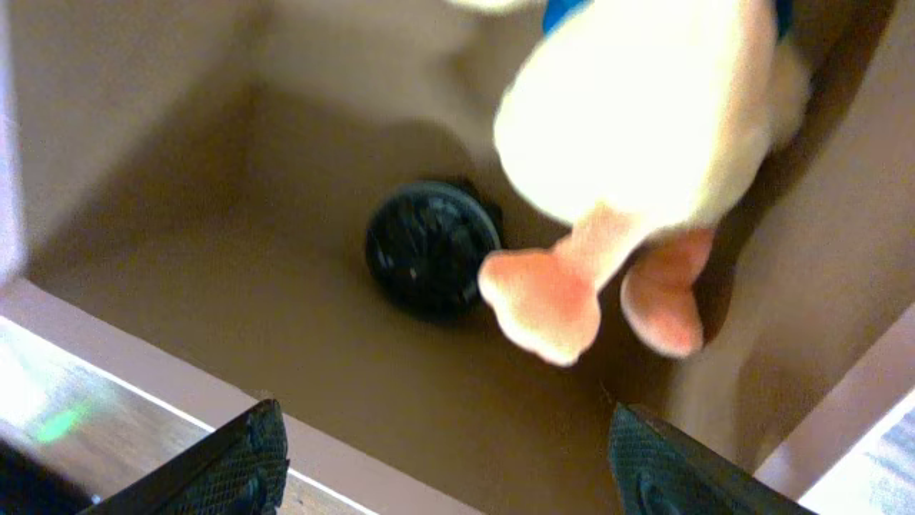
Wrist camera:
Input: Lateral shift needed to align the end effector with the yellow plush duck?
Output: 4.5cm right
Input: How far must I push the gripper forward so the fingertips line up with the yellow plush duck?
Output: 3.6cm
